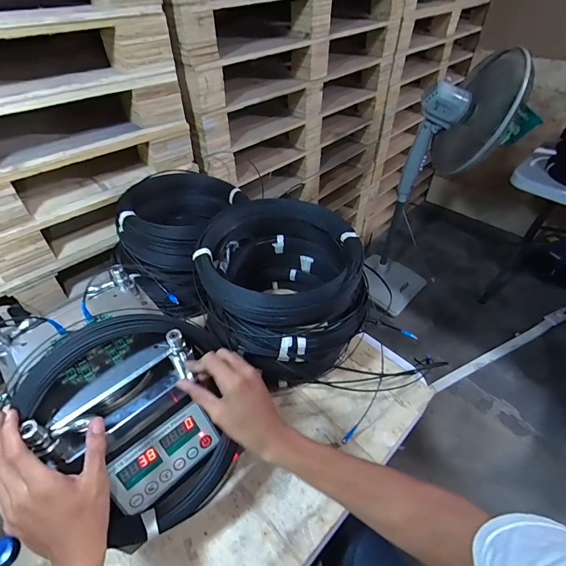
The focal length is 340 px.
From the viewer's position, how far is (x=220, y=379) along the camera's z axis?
0.389 m

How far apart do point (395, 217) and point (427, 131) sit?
50.4 centimetres

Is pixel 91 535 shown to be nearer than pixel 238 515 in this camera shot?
Yes

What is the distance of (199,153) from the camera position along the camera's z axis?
1034mm

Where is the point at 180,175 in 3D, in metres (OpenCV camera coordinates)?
(-0.276, -0.289, 0.910)

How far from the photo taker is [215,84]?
91.8cm

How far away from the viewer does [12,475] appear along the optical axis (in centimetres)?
33.9

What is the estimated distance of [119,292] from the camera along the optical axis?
53.5 centimetres

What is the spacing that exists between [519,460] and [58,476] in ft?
5.308

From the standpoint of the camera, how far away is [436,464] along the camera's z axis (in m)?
1.345

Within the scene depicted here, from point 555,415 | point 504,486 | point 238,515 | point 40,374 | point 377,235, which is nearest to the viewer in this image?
point 40,374

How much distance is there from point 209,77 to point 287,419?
0.873 m

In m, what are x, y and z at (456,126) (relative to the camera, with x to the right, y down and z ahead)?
(0.686, -0.620, 1.336)

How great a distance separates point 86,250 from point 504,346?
75.36 inches

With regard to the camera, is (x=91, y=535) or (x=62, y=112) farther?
(x=62, y=112)

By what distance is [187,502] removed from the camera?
46.2 cm

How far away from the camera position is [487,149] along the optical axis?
1185mm

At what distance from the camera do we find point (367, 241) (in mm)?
2191

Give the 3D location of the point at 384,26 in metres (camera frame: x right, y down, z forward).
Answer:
(0.371, -0.942, 1.241)

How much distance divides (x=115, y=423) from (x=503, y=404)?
1625mm

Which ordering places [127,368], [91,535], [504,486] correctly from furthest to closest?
[504,486], [127,368], [91,535]

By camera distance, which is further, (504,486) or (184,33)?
(504,486)

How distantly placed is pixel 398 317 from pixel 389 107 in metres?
1.037
